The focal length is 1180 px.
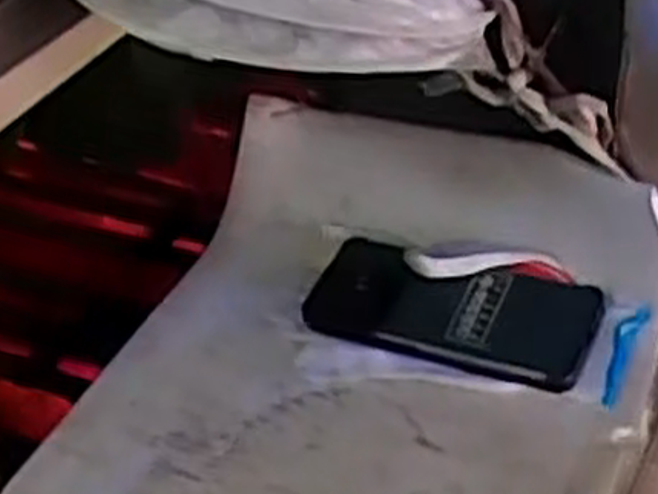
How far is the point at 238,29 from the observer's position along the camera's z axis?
1.699ft

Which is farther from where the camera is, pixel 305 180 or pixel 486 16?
pixel 305 180

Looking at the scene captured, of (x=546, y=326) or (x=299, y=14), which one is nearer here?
(x=299, y=14)

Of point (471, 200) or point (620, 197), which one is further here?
point (471, 200)

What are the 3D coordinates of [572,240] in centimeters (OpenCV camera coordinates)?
(14.5, -0.4, 71.0)

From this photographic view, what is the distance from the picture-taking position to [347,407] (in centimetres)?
67.2

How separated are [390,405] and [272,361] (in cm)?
7.8

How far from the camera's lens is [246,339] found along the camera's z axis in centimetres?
71.4

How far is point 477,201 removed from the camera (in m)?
0.75

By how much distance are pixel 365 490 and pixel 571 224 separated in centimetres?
20.5

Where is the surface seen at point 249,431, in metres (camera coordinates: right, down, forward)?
(-0.045, 0.104, 0.664)

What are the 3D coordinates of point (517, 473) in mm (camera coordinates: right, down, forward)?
(98, 118, 622)

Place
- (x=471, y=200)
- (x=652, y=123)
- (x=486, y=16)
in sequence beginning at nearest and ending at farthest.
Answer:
(x=486, y=16) < (x=652, y=123) < (x=471, y=200)

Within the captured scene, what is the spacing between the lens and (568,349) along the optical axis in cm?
66.9

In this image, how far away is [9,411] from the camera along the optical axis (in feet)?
2.51

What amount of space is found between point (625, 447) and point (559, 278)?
11.4 centimetres

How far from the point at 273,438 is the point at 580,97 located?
0.816 ft

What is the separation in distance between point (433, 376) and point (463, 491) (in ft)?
0.27

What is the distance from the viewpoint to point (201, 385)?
0.69 metres

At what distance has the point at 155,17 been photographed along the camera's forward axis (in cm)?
51.7

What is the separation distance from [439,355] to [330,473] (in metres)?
0.10

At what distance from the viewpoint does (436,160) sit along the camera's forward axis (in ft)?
2.54

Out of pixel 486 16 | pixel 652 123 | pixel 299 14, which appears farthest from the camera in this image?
pixel 652 123
